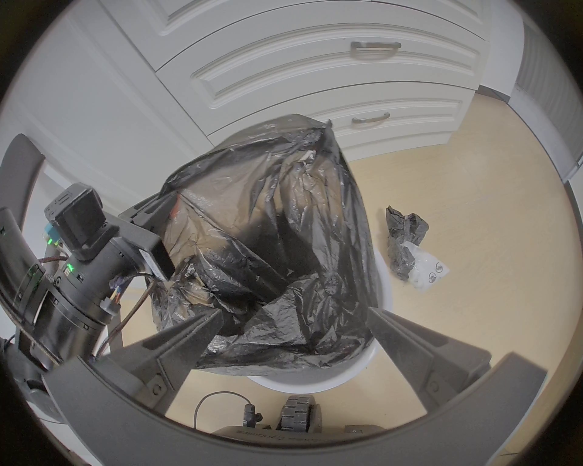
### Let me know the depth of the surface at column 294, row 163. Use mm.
Around 142 millimetres.

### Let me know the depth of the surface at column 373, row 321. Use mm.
Around 81 millimetres.

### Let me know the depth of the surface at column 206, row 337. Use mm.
Around 74 millimetres.

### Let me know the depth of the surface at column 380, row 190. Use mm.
Around 430 millimetres.

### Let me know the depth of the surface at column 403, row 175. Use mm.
Around 423 millimetres.

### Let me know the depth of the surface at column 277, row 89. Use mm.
Around 241 millimetres.

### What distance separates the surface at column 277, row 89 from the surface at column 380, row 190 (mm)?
Around 383 millimetres.

